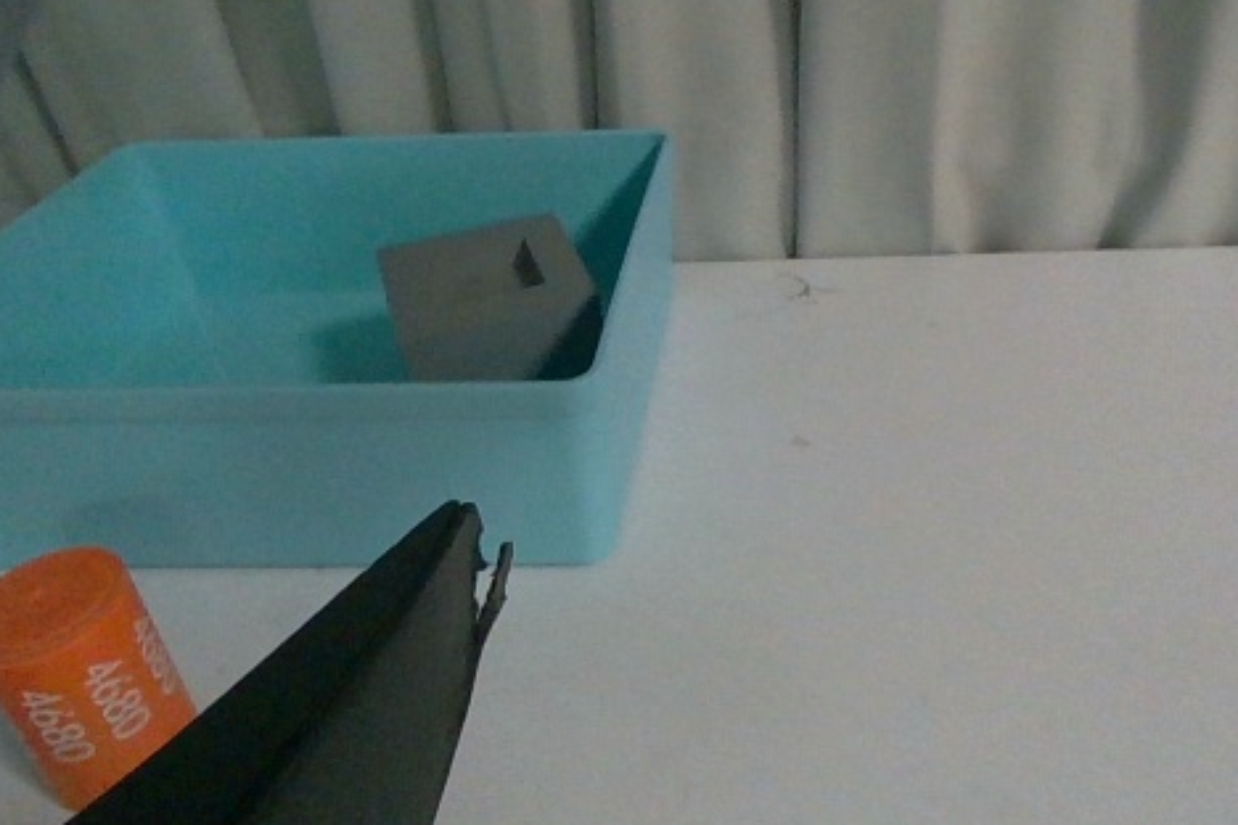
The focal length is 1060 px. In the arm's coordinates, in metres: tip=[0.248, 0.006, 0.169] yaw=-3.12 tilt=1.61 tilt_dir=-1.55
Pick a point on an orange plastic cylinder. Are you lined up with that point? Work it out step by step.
Orange plastic cylinder: at (64, 643)
Where the gripper would land if lowered vertically: below the image
Offset right in the image: about -0.234 m
Offset up in the image: about 0.154 m
Image right, in the arm's axes = (cos(yaw), sin(yaw)) = (cos(-3.12), sin(-3.12)) = (-1.000, -0.022)
Image up, in the arm's axes = (-sin(yaw), cos(yaw)) = (0.022, -1.000)
Move = offset right * image right + offset up * image up = -0.234 * (-1.000, -0.022) + 0.154 * (0.022, -1.000) = (0.237, -0.149) m
Target = tip + move = (0.248, 0.006) + (0.237, -0.149) = (0.485, -0.143) m
Distance to move = sqrt(0.237^2 + (-0.149)^2) = 0.280 m
Lined up (within 0.02 m)? 0.280 >= 0.02, so no
